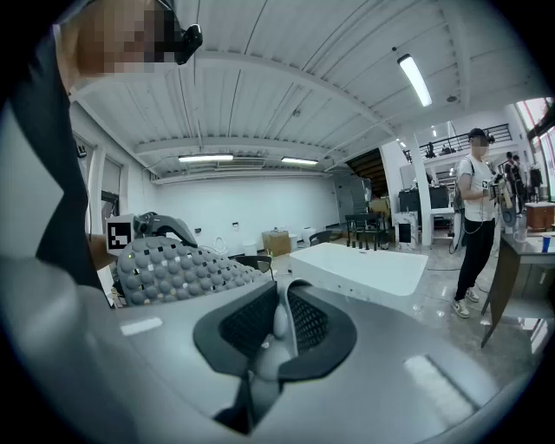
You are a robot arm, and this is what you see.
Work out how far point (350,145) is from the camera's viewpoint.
10.8 ft.
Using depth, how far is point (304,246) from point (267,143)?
10.7 ft.
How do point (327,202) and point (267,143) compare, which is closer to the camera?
Point (267,143).
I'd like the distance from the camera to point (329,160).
13.6 ft.
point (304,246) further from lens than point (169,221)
Yes.
